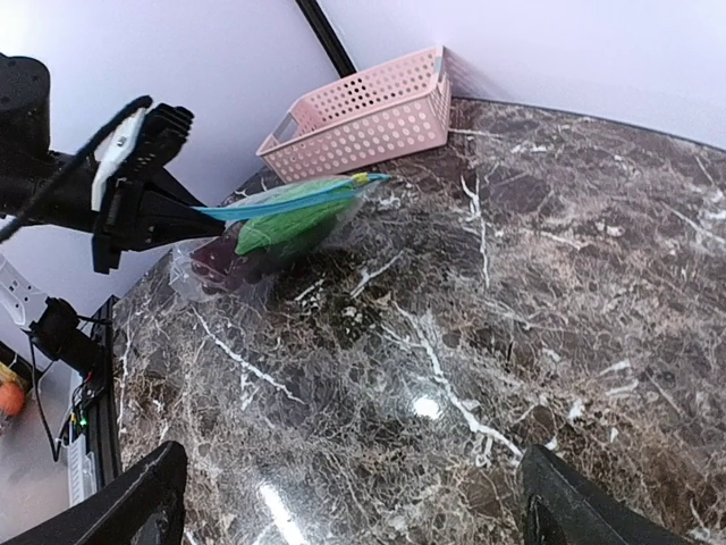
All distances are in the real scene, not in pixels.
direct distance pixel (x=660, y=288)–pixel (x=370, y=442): 251 millimeters
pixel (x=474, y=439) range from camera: 237 millimeters
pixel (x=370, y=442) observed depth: 272 millimeters
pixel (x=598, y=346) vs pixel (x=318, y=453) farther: pixel (x=318, y=453)
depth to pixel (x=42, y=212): 220 millimeters
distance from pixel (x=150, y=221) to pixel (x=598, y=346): 332 millimeters
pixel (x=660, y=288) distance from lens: 230 millimeters
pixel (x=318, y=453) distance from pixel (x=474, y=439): 123 millimeters
